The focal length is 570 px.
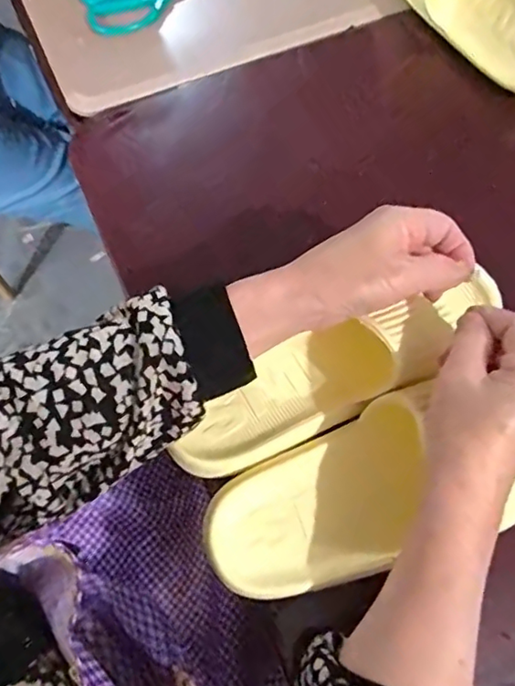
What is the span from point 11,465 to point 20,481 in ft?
0.04

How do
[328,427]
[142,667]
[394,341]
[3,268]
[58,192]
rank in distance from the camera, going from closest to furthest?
1. [394,341]
2. [328,427]
3. [142,667]
4. [58,192]
5. [3,268]

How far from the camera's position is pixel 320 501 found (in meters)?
0.40

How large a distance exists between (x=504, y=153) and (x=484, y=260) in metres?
0.11

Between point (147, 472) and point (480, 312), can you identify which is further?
point (147, 472)

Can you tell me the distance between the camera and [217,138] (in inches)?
21.13

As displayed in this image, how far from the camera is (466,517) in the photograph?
307 mm

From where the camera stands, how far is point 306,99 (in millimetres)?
556

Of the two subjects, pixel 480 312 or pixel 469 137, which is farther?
pixel 469 137

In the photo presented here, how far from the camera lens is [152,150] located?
52.9 centimetres

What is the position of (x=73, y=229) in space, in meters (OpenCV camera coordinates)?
(-0.443, -0.274, 1.374)

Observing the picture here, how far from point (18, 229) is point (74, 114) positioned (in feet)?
2.90

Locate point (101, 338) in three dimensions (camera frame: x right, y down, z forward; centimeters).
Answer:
(-9.4, -0.3, 34.7)

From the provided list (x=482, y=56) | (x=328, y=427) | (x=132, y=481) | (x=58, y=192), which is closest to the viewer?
(x=328, y=427)

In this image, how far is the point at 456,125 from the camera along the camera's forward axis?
1.864 ft

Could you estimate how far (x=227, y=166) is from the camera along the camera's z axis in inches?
21.16

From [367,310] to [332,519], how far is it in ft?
0.48

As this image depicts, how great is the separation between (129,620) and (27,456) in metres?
0.25

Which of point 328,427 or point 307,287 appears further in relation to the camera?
point 328,427

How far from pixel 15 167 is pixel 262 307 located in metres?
0.72

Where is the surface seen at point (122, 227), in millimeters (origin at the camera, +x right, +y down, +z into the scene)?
(-124, -106, 524)

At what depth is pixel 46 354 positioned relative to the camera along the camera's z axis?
34.0 cm

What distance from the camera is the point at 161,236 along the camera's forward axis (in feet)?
1.74
